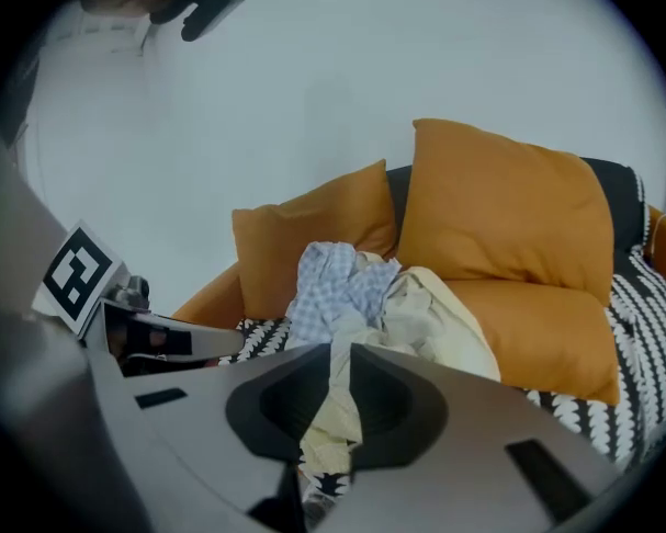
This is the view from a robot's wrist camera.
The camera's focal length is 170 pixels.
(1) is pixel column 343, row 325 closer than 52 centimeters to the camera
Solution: yes
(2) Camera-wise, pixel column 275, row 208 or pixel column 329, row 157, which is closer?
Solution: pixel column 275, row 208
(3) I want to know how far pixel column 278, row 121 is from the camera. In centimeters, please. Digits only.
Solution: 47.1
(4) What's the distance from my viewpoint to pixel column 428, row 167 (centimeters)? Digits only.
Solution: 24.7
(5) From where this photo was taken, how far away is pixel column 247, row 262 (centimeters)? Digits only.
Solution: 46.6
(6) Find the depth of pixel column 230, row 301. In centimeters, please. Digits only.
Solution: 48.0
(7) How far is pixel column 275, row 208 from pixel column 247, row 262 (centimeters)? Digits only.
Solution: 18.1
